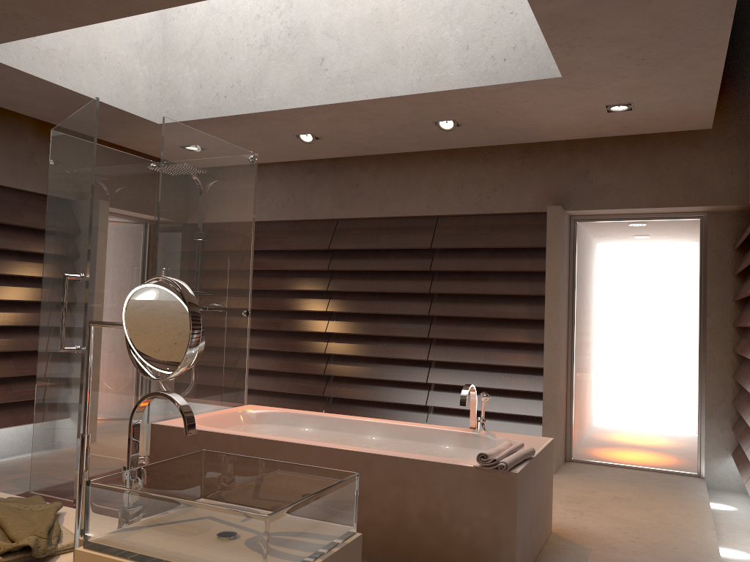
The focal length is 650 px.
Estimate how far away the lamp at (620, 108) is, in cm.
412.7
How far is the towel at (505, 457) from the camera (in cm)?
289.9
